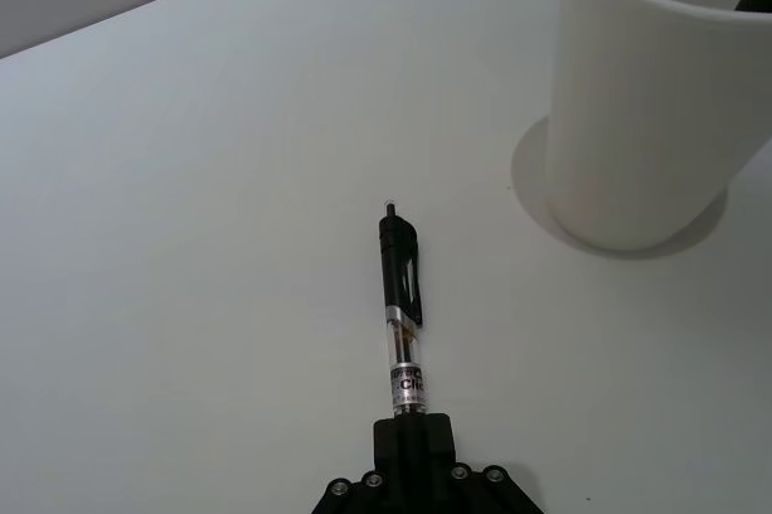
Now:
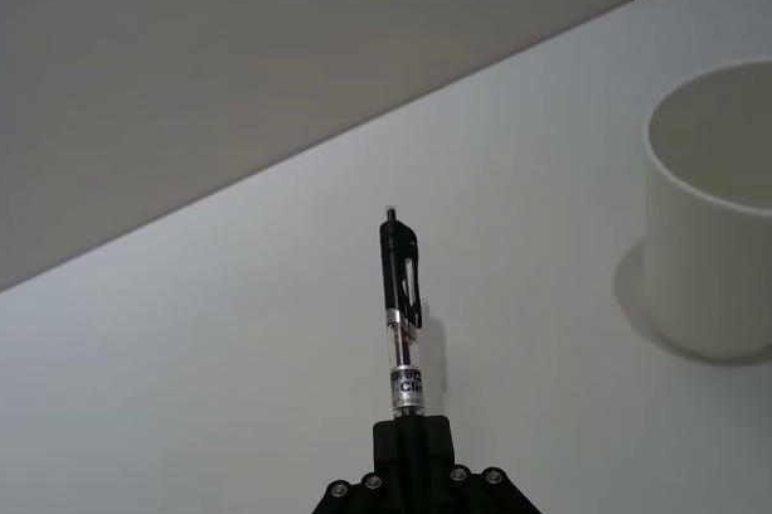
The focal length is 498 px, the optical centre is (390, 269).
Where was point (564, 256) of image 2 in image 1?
[457, 141]
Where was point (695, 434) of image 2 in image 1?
[600, 341]
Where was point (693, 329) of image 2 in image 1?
[604, 217]
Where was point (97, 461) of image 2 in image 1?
out of view
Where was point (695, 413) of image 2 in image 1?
[601, 318]
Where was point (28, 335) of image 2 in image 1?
out of view
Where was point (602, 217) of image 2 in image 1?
[502, 96]
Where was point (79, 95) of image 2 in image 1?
out of view
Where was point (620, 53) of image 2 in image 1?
out of view
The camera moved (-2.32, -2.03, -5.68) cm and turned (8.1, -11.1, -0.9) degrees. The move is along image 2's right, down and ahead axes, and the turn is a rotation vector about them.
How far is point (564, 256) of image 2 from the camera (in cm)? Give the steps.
Match in image 1: (457, 141)
Lens distortion: small
Corrected for the turn = (457, 141) rotated by (-8.1, 11.1, 0.9) degrees = (558, 212)
Shift in y = 212 - 256 = -44 px
Pixels from centre = 212 - 269 = -57 px
Depth = (focal length * move down - pixels from centre * move ahead) / shift = (498 * (-2.03) - (-57) * (-5.68)) / (-44) = (-1010.94 - 323.76) / (-44) = -1334.7 / (-44) = 30.3 cm
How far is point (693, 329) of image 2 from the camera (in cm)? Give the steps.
Match in image 1: (604, 217)
Lens distortion: small
Corrected for the turn = (604, 217) rotated by (-8.1, 11.1, 0.9) degrees = (729, 291)
Shift in y = 291 - 329 = -38 px
Pixels from centre = 291 - 269 = 22 px
Depth = (focal length * move down - pixels from centre * move ahead) / shift = (498 * (-2.03) - 22 * (-5.68)) / (-38) = (-1010.94 - (-124.96)) / (-38) = -885.98 / (-38) = 23.3 cm
